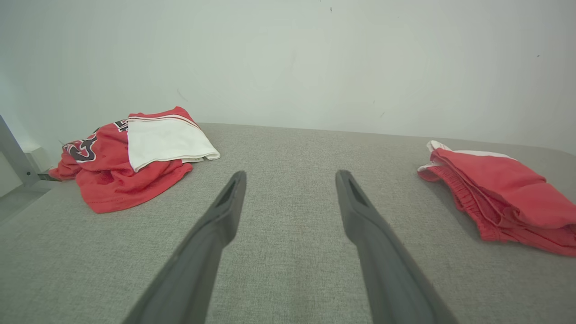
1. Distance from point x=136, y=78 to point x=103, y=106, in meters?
0.159
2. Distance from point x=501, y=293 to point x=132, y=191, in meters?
0.411
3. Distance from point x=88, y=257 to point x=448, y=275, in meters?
0.352
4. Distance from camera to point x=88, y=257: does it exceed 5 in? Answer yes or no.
yes
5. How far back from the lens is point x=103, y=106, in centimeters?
66.1
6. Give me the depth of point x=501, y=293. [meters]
0.189
